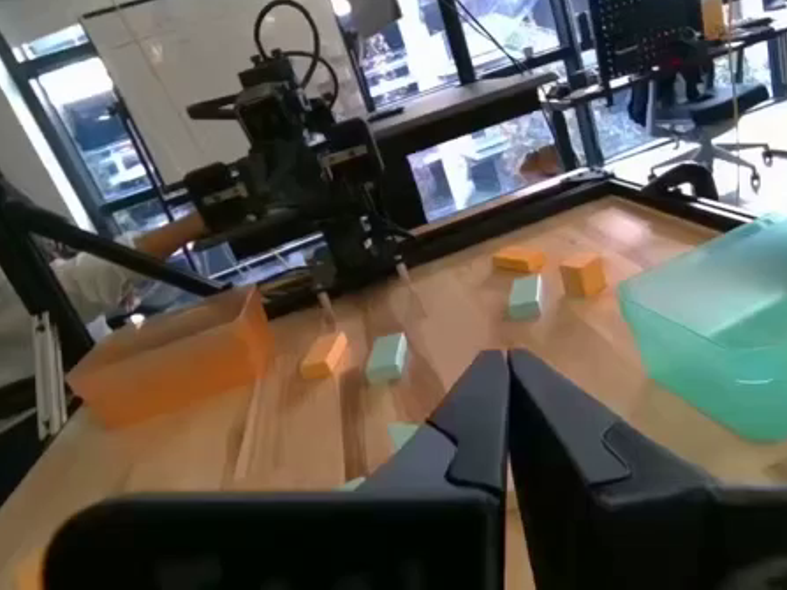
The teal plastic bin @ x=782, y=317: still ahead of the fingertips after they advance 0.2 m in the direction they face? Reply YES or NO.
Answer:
YES
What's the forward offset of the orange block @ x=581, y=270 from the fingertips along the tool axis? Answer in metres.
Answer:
Something like 0.403 m.
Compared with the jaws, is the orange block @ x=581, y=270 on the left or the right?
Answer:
Right!
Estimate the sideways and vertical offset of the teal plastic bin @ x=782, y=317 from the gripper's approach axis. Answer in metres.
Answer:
Move 0.227 m right and 0.119 m down.
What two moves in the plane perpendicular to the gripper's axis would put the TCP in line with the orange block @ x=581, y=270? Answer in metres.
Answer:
Go 0.106 m right and 0.128 m down.
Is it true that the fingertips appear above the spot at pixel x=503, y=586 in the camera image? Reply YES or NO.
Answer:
YES.
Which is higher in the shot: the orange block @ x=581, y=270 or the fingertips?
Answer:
In the shot, the orange block @ x=581, y=270 appears higher than the fingertips.
